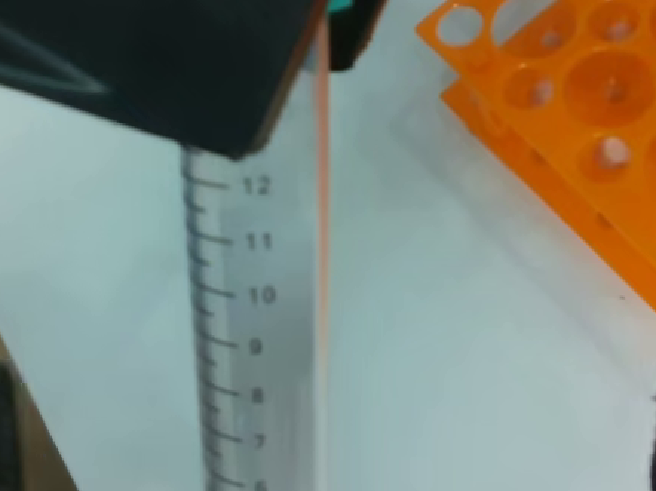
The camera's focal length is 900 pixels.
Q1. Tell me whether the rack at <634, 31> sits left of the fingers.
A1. Nope

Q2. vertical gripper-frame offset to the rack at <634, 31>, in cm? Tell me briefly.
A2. Target offset 0.8 centimeters up.

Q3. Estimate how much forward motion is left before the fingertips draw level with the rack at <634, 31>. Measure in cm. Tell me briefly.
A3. I'd say 19.5 centimeters.

